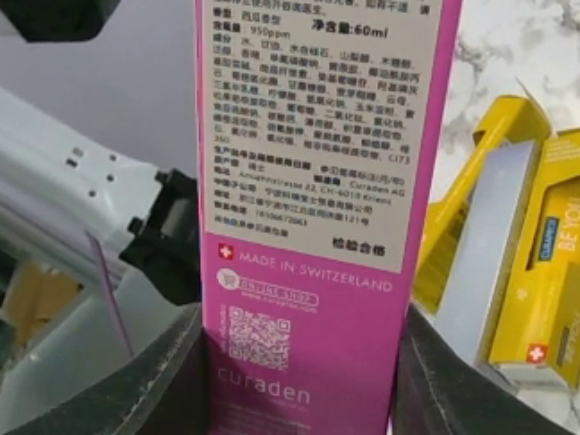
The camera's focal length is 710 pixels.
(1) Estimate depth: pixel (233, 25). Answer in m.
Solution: approximately 0.097 m
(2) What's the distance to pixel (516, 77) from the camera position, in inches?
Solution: approximately 22.2 in
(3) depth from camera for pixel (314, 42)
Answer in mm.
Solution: approximately 95 mm
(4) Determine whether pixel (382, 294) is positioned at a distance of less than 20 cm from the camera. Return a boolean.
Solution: true
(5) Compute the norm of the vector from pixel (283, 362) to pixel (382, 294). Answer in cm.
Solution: approximately 2.3 cm
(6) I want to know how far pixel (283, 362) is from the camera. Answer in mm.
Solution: approximately 123 mm
